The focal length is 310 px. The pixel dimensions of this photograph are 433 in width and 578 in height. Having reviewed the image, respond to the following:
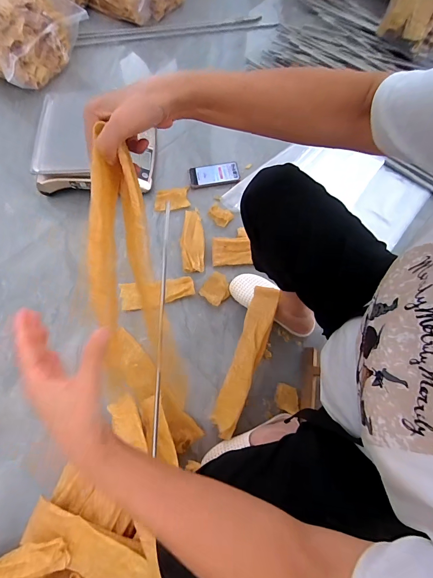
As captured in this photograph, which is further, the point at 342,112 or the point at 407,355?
the point at 342,112

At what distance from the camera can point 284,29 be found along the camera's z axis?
3.960ft

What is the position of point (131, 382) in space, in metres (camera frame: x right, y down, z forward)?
(-0.209, 0.231, 0.759)

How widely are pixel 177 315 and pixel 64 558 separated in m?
0.531

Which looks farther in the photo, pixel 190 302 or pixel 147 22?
pixel 147 22

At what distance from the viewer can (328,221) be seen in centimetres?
46.4

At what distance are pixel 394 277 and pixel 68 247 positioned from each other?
86.4 cm

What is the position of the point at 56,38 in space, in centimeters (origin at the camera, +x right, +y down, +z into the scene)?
(-56.6, -88.7, 109.3)

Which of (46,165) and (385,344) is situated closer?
(385,344)

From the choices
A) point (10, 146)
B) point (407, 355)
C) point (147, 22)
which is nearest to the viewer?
point (407, 355)

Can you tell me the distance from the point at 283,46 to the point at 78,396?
1.386 meters

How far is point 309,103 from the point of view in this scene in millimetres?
340

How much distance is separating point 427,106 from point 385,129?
0.040m

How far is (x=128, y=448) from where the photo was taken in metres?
0.294

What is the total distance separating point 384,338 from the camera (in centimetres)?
29.0

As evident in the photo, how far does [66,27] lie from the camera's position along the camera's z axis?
42.56 inches

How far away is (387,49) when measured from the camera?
111.7 cm

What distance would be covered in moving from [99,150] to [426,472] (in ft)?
1.299

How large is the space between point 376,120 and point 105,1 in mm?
1473

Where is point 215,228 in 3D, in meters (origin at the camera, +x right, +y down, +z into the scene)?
(-0.003, -0.179, 0.914)

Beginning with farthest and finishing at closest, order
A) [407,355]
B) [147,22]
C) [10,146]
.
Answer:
1. [147,22]
2. [10,146]
3. [407,355]

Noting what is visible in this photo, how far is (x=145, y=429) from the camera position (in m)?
0.641

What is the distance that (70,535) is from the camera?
0.579 metres
